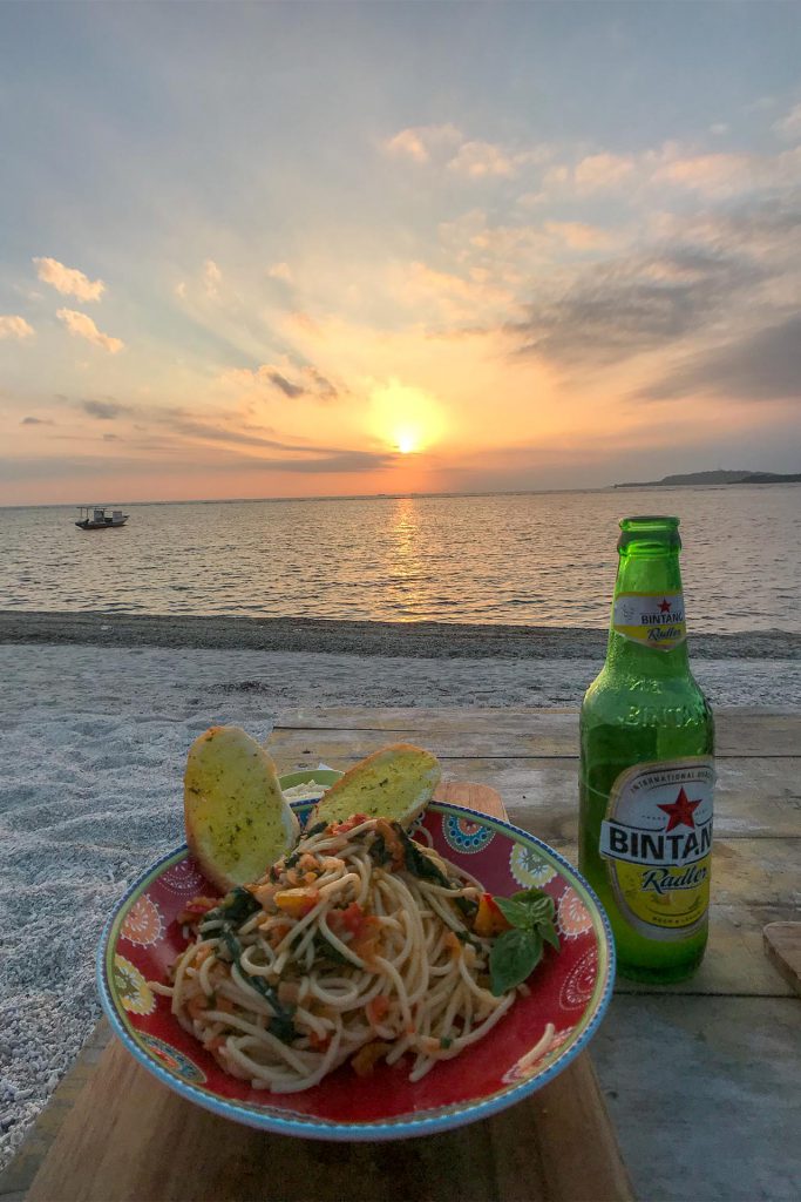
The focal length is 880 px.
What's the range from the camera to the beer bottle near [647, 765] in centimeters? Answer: Approx. 39.9 centimeters
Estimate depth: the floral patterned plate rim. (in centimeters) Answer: Approx. 33.4 centimeters
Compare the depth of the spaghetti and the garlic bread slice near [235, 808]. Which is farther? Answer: The garlic bread slice
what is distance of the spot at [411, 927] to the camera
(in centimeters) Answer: Approx. 41.6 centimeters
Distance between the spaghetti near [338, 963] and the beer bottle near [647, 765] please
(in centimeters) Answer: Approx. 16.4 centimeters
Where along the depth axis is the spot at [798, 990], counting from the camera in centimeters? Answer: Approx. 41.4 centimeters
